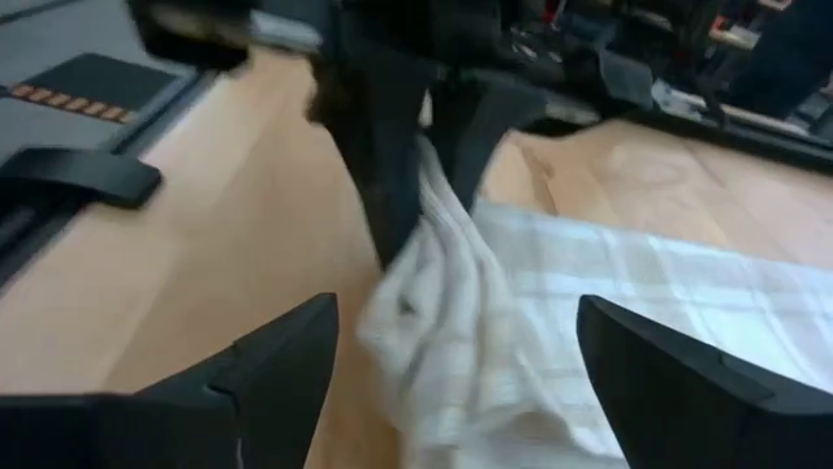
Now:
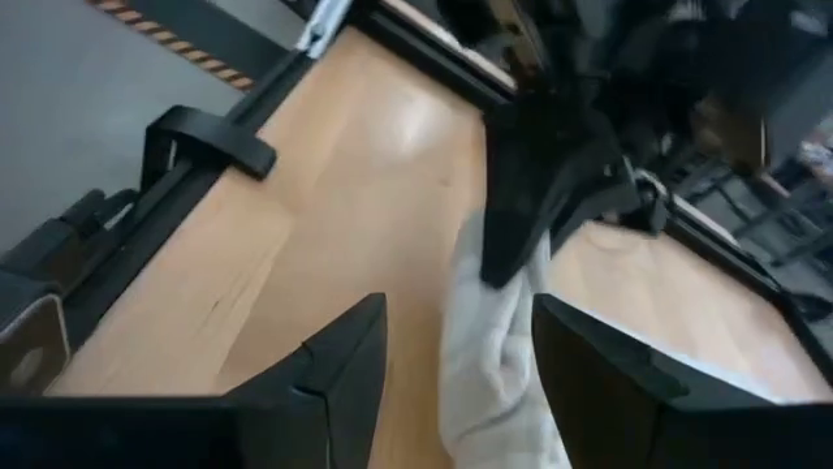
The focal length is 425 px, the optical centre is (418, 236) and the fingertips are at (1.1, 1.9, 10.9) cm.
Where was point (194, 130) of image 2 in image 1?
[43, 172]
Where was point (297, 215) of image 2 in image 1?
[190, 240]
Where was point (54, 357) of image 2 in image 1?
out of view
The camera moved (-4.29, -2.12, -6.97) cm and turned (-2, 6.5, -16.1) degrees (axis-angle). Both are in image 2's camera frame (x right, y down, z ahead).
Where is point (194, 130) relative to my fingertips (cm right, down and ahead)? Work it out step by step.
Same point in image 1: (43, 172)
Lens distortion: small
With the camera's turn undone = (43, 172) rotated by (2, -6.5, 16.1) degrees = (-16, 27)
Disparity in x = -16 - 194 = -210 px
Pixels from centre = -16 - 418 = -434 px
Depth = (focal length * move right - pixels from centre * move ahead) / disparity = (425 * (-4.29) - (-434) * (-6.97)) / (-210) = (-1823.25 - 3024.98) / (-210) = -4848.23 / (-210) = 23.1 cm
Right of the camera ≈ -12.4 cm
Down from the camera ≈ -5.8 cm
From the fingertips = (right, down, depth) - fingertips = (-12.4, -5.8, 23.1) - (1.1, 1.9, 10.9) = (-13.5, -7.7, 12.2) cm
Would closing now pinch that exact spot? no
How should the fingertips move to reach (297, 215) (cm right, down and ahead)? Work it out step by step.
Same point in image 1: (190, 240)
Lens distortion: small
With the camera's turn undone = (190, 240) rotated by (2, -6.5, 16.1) degrees = (134, 150)
Disparity in x = 134 - 297 = -163 px
Pixels from centre = 134 - 418 = -284 px
Depth = (focal length * move right - pixels from centre * move ahead) / disparity = (425 * (-4.29) - (-284) * (-6.97)) / (-163) = (-1823.25 - 1979.48) / (-163) = -3802.73 / (-163) = 23.3 cm
Right of the camera = (x - centre x) * depth / focal length = (297 - 418) * 23.3 / 425 = -6.6 cm
Down from the camera = (y - centre y) * depth / focal length = (215 - 236) * 23.3 / 425 = -1.2 cm
From the fingertips = (right, down, depth) - fingertips = (-6.6, -1.2, 23.3) - (1.1, 1.9, 10.9) = (-7.7, -3.1, 12.4) cm
Would closing now pinch that exact spot? no
